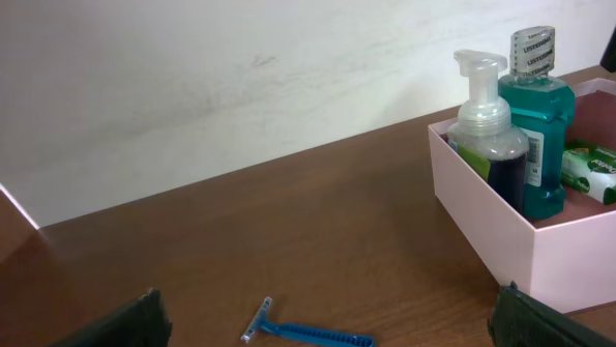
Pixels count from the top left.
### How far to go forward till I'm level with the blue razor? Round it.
roughly 0.12 m

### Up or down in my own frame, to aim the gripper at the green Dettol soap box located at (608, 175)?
down

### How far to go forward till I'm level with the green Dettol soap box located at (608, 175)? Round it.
roughly 0.22 m

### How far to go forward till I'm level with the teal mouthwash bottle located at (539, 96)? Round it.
roughly 0.21 m

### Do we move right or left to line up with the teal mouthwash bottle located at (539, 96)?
right

